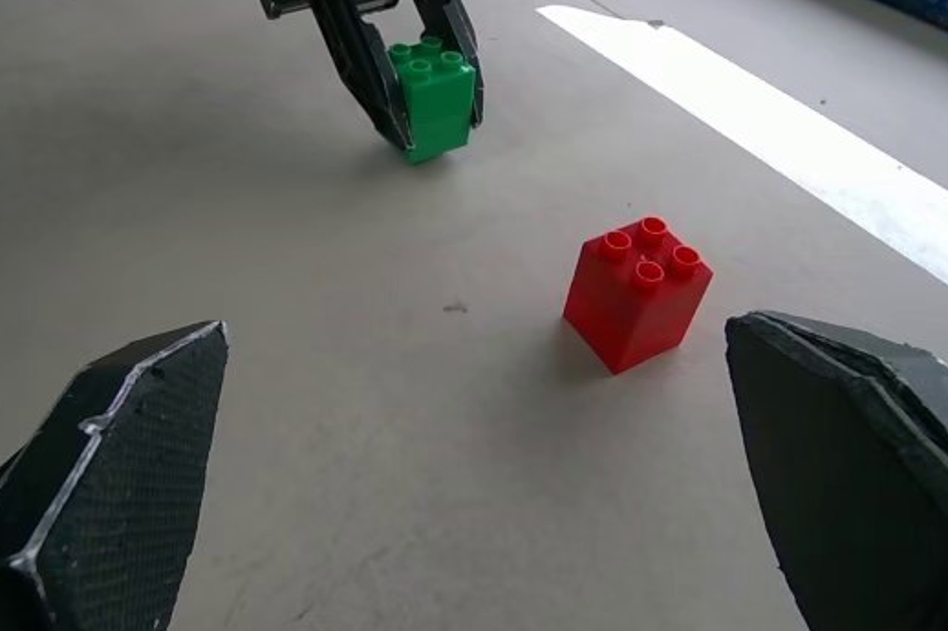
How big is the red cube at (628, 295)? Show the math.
True size ≈ 4.4 cm
Edge pixels: (583, 335), (686, 246)
Size in pixels = √((686 − 583)² + (335 − 246)²) = 136 px
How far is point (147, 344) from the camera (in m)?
0.086
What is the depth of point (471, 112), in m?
0.289
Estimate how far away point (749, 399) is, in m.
0.093
